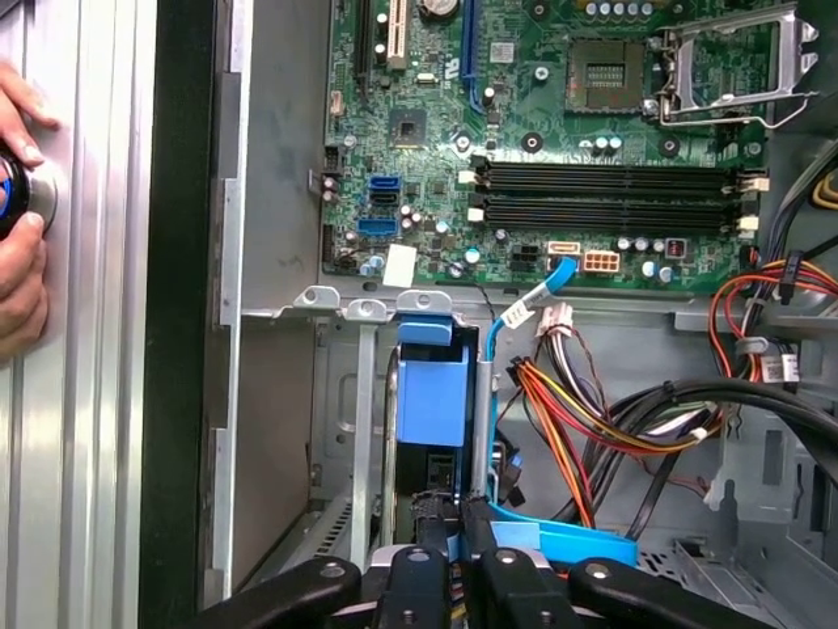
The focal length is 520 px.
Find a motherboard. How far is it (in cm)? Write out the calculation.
Pixel: (502, 140)
Edges: (326, 133), (764, 147)
Apparent size = √((764 − 326)² + (147 − 133)²) = 438 px
True size ≈ 24.7 cm
Depth = focal length × true size / apparent size = 520 × 24.7 / 438 = 29.3 cm
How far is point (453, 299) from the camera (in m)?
0.309
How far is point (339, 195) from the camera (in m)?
0.309
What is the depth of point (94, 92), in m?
0.345
